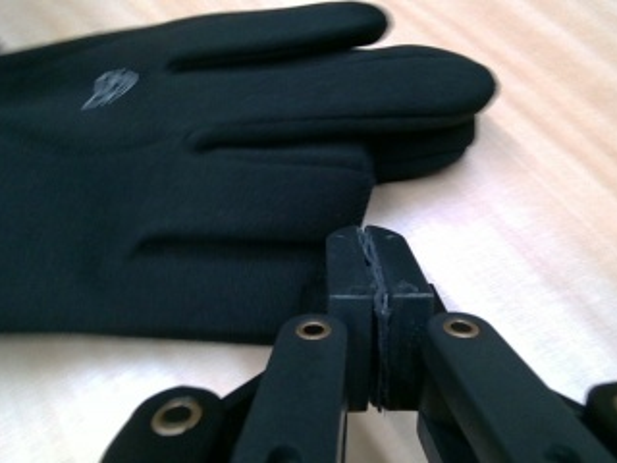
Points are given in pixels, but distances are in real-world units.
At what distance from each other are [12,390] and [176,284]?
0.177 feet

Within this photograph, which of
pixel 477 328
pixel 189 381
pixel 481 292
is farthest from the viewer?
pixel 481 292

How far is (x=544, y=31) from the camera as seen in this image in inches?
6.19

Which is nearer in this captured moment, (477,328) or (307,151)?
(477,328)

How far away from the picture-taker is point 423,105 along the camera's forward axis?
0.107 meters

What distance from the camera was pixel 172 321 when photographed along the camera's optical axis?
92 millimetres

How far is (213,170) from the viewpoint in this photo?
0.107m

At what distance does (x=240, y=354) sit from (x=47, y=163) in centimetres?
7.6

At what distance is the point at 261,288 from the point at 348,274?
24mm

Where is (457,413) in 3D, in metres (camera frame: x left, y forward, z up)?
(-0.020, 0.056, -0.025)

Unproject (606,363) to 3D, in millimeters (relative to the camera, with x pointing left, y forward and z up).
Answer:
(-76, 103, -34)

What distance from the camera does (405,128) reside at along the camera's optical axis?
0.108 meters

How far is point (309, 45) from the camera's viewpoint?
0.131 metres

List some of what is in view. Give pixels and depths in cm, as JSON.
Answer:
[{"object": "glove", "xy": [159, 184], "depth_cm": 10.7}]

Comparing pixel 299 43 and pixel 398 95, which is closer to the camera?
pixel 398 95

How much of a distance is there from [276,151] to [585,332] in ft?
0.309

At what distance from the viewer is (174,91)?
0.134 metres

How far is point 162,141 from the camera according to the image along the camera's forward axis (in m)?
0.118
